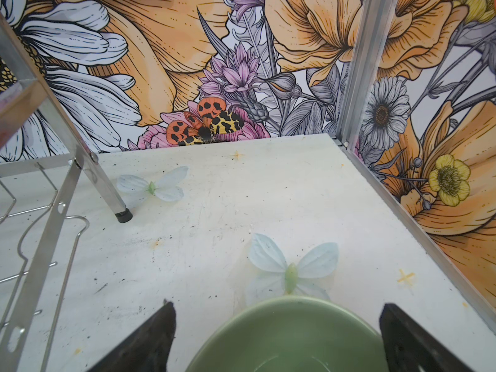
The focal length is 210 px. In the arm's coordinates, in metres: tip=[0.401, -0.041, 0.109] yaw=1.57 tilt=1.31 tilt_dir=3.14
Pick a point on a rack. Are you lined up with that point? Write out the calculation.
Rack: at (122, 215)
Where the gripper would land if lowered vertically: (275, 328)
Error right in the image ~ -0.190 m
Error up in the image ~ 0.145 m
Image right, in the arm's axes = (cos(yaw), sin(yaw)) = (cos(1.57), sin(1.57)) = (0.001, 1.000)
Image up, in the arm's axes = (-sin(yaw), cos(yaw)) = (-1.000, 0.001)
Move = error right * image right + error up * image up = -0.190 * (0.001, 1.000) + 0.145 * (-1.000, 0.001) = (-0.145, -0.190) m
Target = tip + move = (0.401, -0.041) + (-0.145, -0.190) = (0.256, -0.231) m
Distance to move = sqrt((-0.145)**2 + (-0.190)**2) = 0.239 m
Lined up (within 0.02 m)? 0.239 >= 0.02, so no
